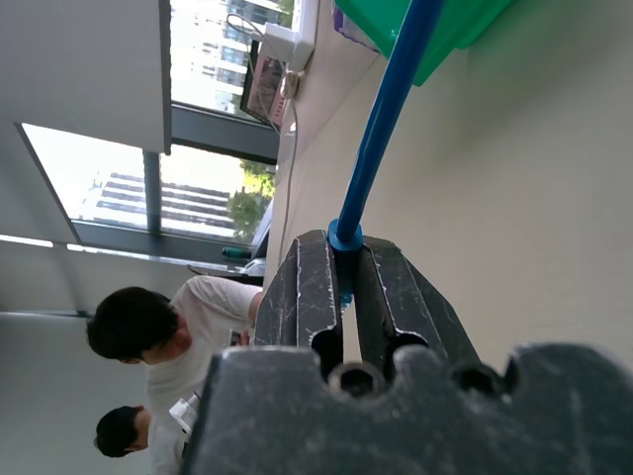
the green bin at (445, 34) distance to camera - 19.2 cm
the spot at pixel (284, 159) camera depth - 70.3 cm
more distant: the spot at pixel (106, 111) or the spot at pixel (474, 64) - the spot at pixel (106, 111)
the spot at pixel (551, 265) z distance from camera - 14.8 cm
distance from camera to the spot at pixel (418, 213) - 24.5 cm
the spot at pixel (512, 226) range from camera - 17.2 cm
